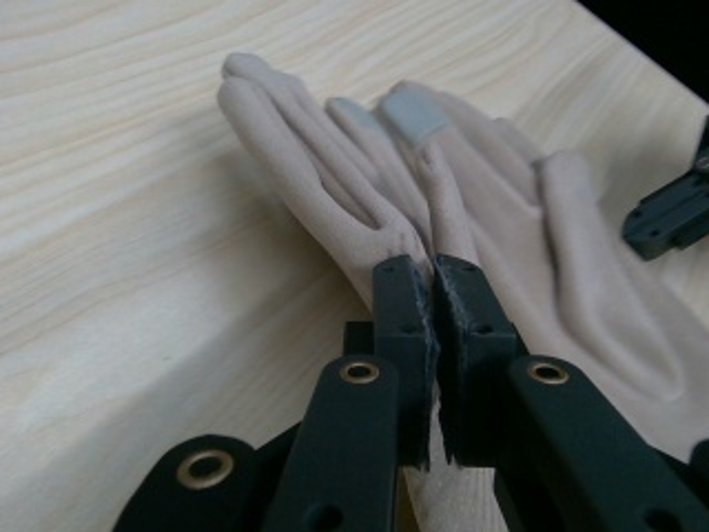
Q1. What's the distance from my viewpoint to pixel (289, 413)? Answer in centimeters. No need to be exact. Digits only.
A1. 14

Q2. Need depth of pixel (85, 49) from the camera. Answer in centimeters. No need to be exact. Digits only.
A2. 18

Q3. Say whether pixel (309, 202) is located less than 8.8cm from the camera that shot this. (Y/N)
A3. N

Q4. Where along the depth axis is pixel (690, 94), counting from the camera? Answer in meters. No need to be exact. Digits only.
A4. 0.35

